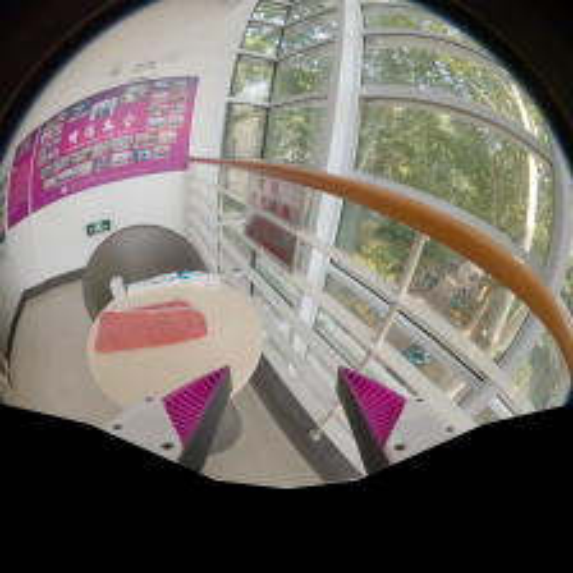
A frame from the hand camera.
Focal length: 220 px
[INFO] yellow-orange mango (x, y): Not visible
[INFO] curved wooden handrail visible: Yes
[INFO] front-most of the spot at x=246, y=436, the spot at x=298, y=246: spot at x=298, y=246
[INFO] can see the pink towel: Yes
[INFO] depth at the spot at x=272, y=420 (centimeters): 112.9
[INFO] nearer of the spot at x=228, y=111 and the small round white table near x=116, y=374: small round white table near x=116, y=374
[INFO] spatial distance the grey chair near x=141, y=257 to the spot at x=379, y=338 (centimeters): 139.5
